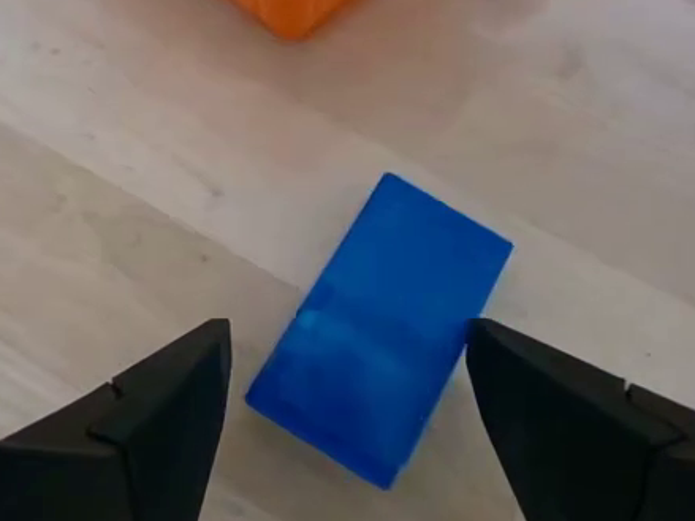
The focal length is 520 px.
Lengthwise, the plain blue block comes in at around 6.1 centimeters.
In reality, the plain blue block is 3.4 centimeters wide.
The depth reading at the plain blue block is 11.0 centimeters.
